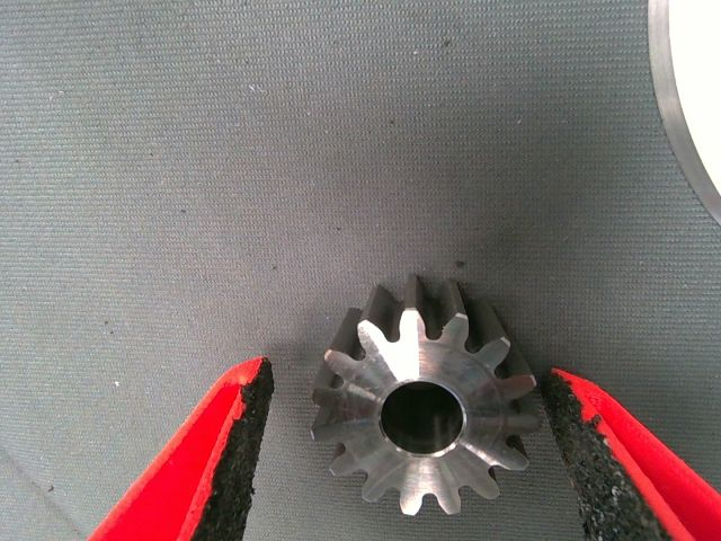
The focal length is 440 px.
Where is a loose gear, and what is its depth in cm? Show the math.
Pixel: (423, 409)
Edge pixels: (325, 362), (528, 432)
Size in the image = √((528 − 325)² + (432 − 362)²) = 215 px
True size ≈ 4.1 cm
Distance = focal length × true size ÷ size in the image = 440 × 4.1 ÷ 215 = 8.4 cm
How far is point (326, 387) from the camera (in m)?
0.084
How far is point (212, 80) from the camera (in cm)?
9.2
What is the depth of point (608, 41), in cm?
8.1
